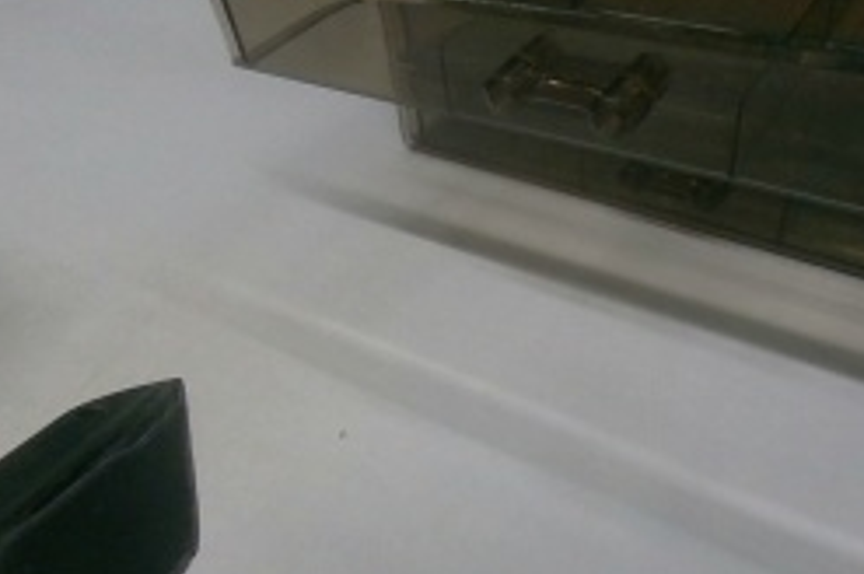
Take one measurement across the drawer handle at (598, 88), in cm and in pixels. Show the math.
Physical span ≈ 3.6 cm
Endpoints: (497, 72), (656, 98)
Span in the image = √((656 - 497)² + (98 - 72)²) = 161 px
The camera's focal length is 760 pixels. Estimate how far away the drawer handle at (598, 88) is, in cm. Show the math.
Depth = focal length · physical span / span in the image = 760 · 3.6 / 161 = 17.0 cm
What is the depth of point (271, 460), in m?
0.201
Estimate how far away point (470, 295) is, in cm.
24.3
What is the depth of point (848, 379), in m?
0.205
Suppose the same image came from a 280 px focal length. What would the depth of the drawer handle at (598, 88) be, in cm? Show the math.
Depth = focal length · physical span / span in the image = 280 · 3.6 / 161 = 6.3 cm
